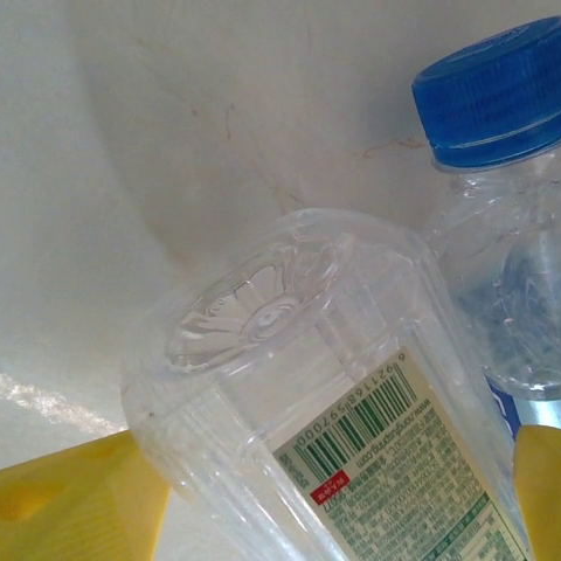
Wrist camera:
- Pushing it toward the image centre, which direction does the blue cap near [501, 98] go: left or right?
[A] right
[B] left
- [B]
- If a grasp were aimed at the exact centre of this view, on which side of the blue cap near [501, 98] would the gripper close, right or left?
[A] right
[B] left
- [B]
